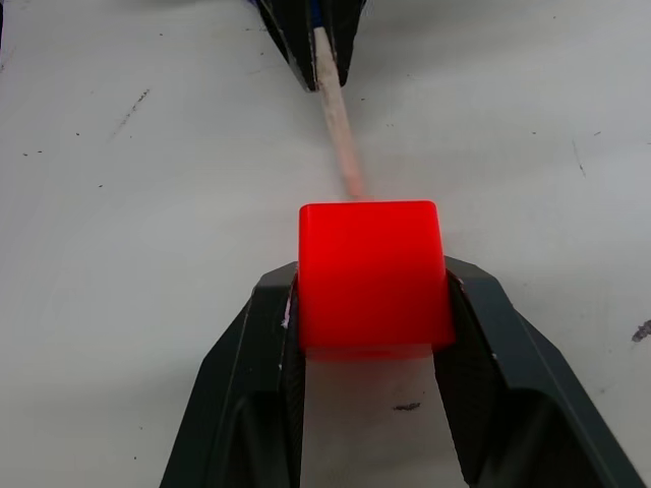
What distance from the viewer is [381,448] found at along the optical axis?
85 millimetres

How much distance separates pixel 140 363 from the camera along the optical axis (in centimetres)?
9.6

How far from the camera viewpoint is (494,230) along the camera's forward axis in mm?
107

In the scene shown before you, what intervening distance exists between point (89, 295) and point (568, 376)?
10.7cm

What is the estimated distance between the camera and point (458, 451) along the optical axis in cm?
7.4

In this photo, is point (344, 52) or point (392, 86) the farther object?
point (392, 86)

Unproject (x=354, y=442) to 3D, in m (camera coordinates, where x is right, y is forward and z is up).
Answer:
(0.006, 0.086, -0.044)

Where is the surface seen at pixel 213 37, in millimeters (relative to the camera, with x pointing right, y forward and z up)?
(-38, 134, 69)

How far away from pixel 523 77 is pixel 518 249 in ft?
0.198

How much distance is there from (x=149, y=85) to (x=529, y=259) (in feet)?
0.411

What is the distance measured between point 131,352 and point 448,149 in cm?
10.1

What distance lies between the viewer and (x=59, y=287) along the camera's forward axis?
103 millimetres

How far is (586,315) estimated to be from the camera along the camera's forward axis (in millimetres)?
99

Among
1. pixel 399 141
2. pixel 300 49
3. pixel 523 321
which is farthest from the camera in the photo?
pixel 399 141

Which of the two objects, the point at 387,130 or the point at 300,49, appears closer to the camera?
the point at 300,49

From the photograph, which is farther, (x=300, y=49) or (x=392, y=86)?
(x=392, y=86)

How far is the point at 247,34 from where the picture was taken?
0.440 feet

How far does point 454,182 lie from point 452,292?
0.153 feet

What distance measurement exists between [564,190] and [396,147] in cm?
4.9

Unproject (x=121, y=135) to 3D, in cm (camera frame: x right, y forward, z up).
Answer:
(-6.2, 12.0, 3.2)

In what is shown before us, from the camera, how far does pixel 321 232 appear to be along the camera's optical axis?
0.259 feet

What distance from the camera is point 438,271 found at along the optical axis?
0.249ft

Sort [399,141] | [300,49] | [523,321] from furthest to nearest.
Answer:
1. [399,141]
2. [300,49]
3. [523,321]
